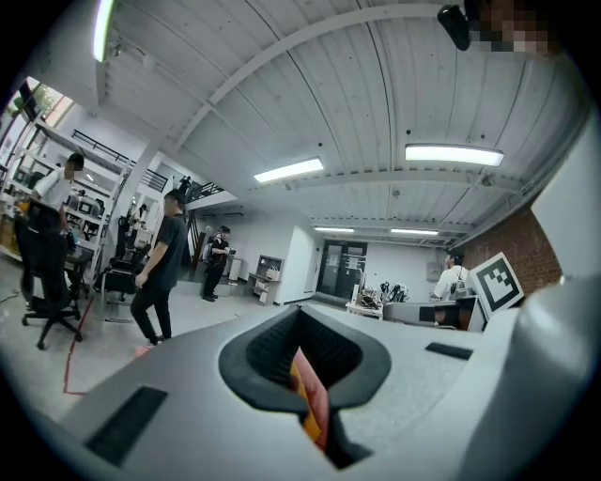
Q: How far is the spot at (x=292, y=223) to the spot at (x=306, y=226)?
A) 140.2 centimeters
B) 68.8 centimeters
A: B)
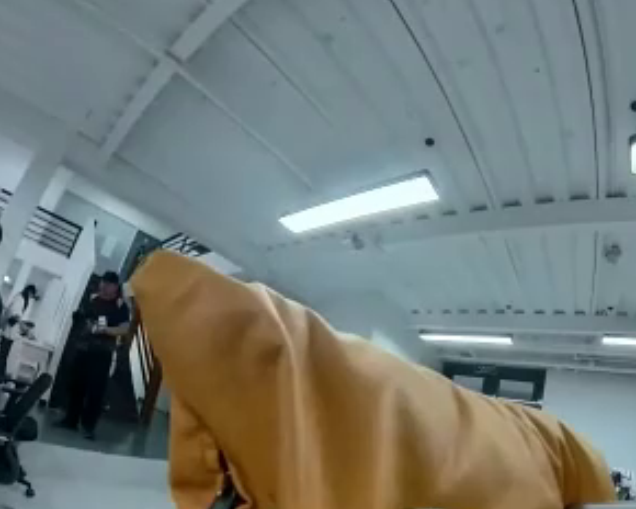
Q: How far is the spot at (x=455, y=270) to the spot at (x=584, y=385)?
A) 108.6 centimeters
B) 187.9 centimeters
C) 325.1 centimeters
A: C)
